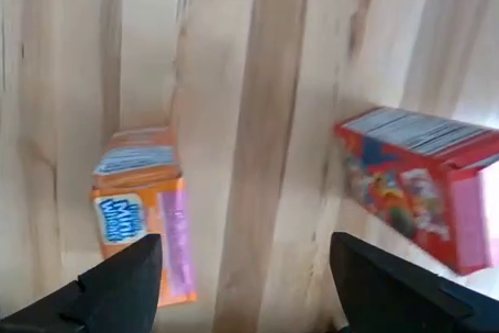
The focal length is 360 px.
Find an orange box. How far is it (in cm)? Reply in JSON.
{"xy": [137, 212], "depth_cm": 15.5}
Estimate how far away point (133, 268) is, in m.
0.081
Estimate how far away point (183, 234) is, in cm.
16.4
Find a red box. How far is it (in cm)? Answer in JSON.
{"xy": [435, 186], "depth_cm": 19.1}
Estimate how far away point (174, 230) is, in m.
0.162
